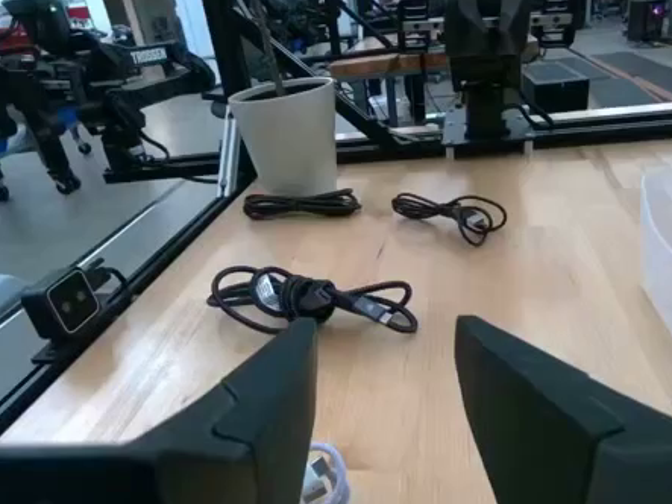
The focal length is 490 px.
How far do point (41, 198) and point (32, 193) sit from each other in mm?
221

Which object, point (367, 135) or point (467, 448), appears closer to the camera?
point (467, 448)

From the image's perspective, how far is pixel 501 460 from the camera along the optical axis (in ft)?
0.274

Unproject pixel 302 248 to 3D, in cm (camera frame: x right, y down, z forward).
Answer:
(-3.6, -0.4, 53.6)

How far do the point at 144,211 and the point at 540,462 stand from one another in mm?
3477

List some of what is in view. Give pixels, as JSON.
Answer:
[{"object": "light cable", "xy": [317, 483]}]

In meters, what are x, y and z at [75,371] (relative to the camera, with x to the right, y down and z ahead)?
(-0.211, 0.096, 0.399)

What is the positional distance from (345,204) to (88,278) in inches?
11.30

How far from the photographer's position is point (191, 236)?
610mm

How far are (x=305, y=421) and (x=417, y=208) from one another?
1.528ft

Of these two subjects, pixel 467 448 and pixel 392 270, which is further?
pixel 392 270

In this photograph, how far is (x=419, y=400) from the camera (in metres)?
0.310

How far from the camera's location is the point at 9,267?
294.4 cm

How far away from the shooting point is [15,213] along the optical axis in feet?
12.814

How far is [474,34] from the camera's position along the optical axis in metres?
0.504

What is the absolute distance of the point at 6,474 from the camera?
34 millimetres

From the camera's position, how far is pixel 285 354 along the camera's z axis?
84 mm

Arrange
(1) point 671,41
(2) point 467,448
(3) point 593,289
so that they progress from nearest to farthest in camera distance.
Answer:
1. (2) point 467,448
2. (3) point 593,289
3. (1) point 671,41
